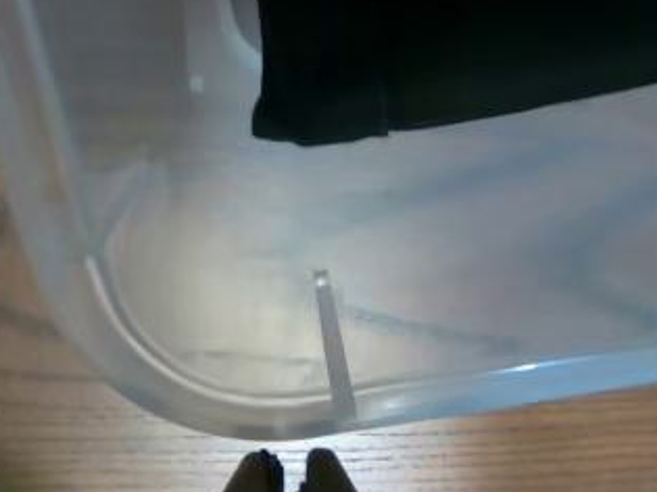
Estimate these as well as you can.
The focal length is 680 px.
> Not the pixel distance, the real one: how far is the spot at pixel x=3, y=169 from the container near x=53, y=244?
Approximately 2.8 cm.
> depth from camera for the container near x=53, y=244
Estimated at 21.2 cm.
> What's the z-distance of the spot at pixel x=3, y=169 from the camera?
About 20.0 cm.
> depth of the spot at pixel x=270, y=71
The depth is 19.3 cm.
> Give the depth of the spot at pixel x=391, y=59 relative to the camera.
That's 19.0 cm.
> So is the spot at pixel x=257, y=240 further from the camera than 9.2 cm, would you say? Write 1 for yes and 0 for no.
1
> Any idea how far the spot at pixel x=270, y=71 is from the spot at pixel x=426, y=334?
Around 10.8 cm, point to point.
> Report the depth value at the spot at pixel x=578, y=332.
Close to 24.9 cm.
